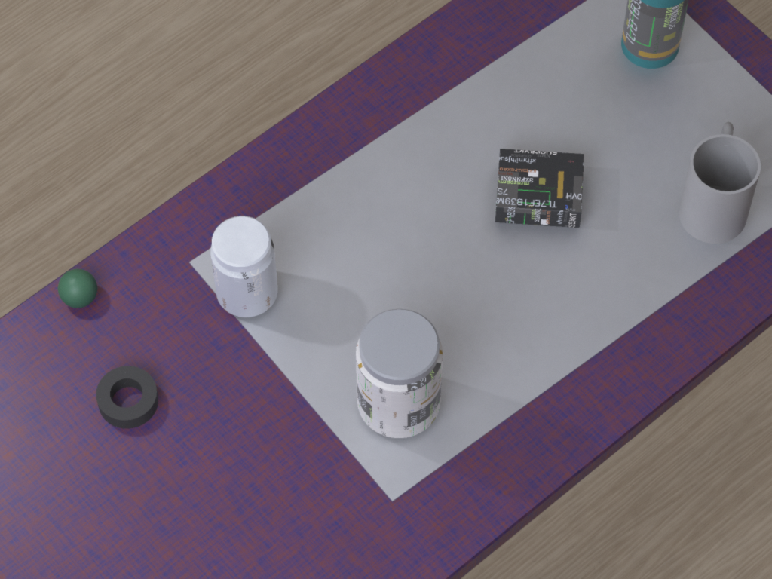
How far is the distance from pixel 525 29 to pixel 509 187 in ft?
0.740

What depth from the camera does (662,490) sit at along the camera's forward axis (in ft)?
10.218

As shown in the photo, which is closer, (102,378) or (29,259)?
(102,378)

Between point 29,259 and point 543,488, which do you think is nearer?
point 543,488

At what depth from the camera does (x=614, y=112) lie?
2344mm

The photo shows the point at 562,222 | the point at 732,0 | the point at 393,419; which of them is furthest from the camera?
the point at 732,0

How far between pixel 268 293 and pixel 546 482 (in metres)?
0.333

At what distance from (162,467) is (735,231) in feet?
2.061

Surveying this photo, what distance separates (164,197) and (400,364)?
135.6cm

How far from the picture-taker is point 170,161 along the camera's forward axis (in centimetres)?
338.0

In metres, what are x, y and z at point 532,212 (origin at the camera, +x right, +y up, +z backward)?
(0.150, 0.078, -2.256)

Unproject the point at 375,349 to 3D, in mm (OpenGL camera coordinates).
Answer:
(-10, -56, -2064)

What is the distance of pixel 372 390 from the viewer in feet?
6.833

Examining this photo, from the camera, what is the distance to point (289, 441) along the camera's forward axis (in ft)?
7.092

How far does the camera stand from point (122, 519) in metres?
2.122

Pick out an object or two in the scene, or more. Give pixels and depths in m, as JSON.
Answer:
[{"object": "jar", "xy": [244, 266], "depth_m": 2.135}, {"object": "ball", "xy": [78, 288], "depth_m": 2.202}]

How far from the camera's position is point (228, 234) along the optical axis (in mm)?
2150

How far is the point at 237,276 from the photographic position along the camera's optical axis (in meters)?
2.149
